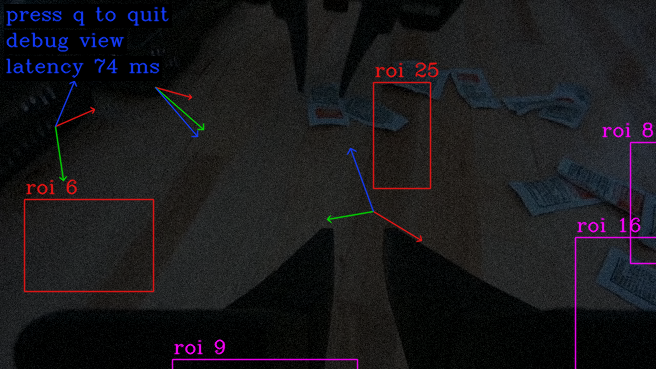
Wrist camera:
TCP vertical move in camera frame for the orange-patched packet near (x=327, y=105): up
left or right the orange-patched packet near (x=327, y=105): left
